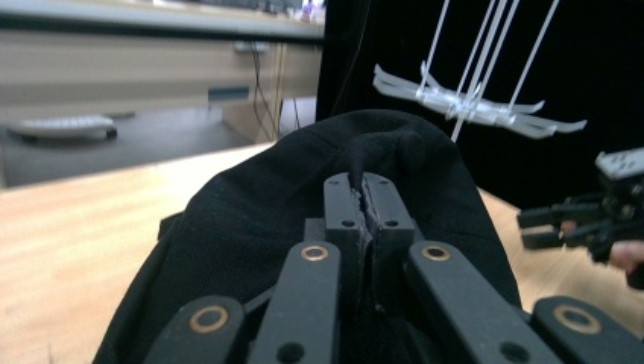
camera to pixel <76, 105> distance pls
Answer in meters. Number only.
1.212
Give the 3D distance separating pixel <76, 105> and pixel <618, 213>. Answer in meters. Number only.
1.534
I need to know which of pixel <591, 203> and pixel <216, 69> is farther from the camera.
pixel <216, 69>
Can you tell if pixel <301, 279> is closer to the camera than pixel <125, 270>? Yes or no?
yes
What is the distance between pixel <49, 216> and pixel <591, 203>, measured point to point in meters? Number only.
0.646
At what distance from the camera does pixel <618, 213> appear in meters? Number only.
0.357
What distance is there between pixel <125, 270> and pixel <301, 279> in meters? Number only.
0.338
